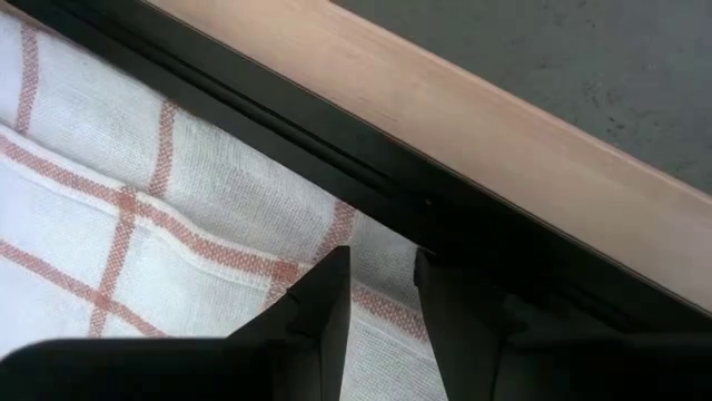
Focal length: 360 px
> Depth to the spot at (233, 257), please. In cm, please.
I'd say 11.6cm.
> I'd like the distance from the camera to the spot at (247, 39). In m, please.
Maybe 0.105m.
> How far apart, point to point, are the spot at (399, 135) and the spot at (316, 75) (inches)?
I'd say 1.2in.
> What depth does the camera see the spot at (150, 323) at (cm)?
About 12.9cm from the camera.
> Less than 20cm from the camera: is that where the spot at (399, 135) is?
yes
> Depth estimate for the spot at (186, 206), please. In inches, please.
The depth is 4.7in.
